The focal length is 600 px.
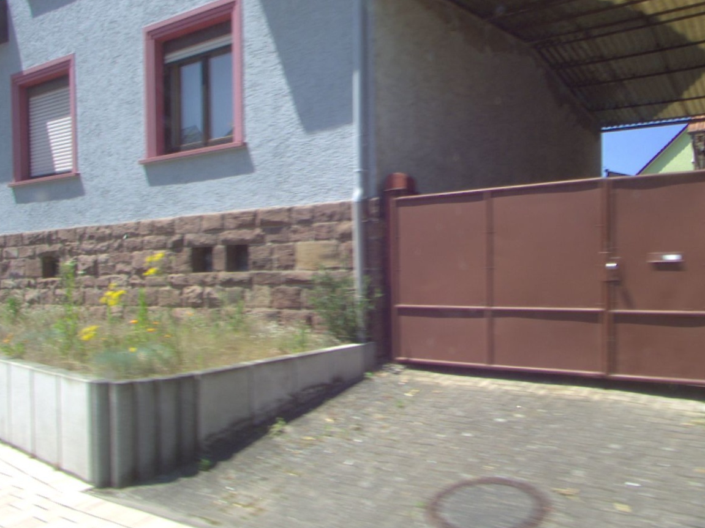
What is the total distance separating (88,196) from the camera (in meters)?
9.31

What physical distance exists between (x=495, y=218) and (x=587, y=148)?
8209 mm

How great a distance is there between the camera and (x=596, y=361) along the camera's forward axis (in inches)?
189

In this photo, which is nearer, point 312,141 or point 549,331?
point 549,331

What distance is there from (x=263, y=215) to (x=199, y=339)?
181 cm

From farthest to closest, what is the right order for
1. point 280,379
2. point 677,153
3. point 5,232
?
point 677,153 > point 5,232 > point 280,379

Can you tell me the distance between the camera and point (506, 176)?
8.89 metres

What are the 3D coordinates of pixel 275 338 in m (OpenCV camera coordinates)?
(-0.72, 0.69, 5.85)

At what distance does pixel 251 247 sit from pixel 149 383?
3.31m

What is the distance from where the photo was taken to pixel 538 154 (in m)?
10.0

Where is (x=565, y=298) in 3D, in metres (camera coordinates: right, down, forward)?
(1.81, 0.28, 4.96)

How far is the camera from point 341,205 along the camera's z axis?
643 centimetres

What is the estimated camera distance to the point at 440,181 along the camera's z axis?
7251 mm

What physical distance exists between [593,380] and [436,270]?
5.73 feet

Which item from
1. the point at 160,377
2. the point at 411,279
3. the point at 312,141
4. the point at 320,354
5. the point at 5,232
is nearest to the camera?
the point at 160,377

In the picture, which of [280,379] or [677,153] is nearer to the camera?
[280,379]

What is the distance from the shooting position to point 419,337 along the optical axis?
5905 mm

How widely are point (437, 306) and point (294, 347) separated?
1408 mm

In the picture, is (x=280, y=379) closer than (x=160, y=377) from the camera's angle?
No

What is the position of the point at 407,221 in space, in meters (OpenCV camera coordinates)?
(0.56, -0.41, 5.97)

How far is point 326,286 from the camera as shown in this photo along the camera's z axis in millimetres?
6162

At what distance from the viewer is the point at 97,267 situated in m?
9.08

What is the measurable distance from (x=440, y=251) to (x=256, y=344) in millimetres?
1957
